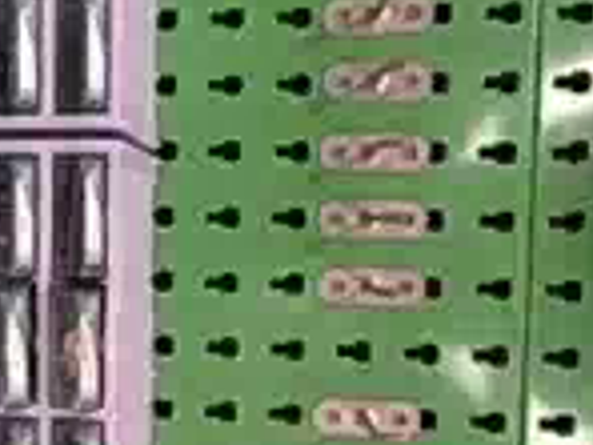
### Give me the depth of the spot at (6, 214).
50.9 centimetres

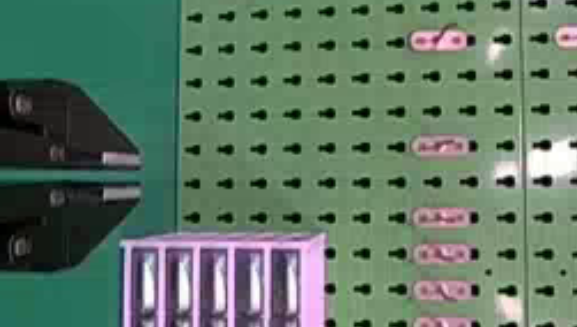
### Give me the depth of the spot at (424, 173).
67.8 centimetres

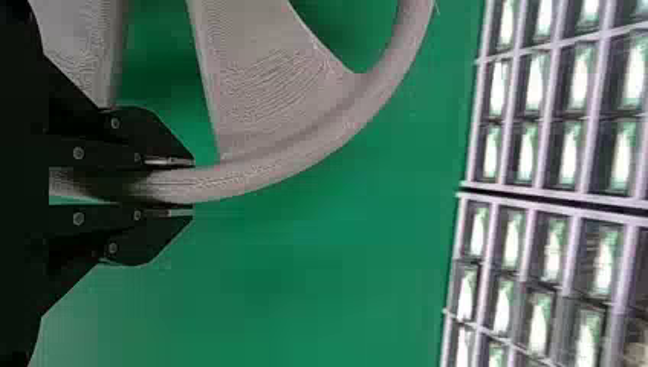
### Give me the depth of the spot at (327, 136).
14.8 centimetres

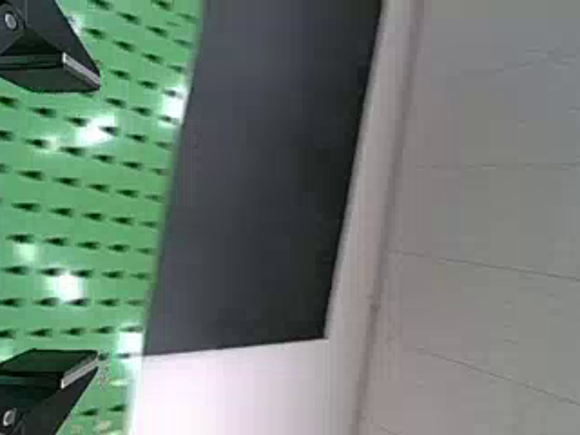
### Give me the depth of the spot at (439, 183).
126.4 centimetres

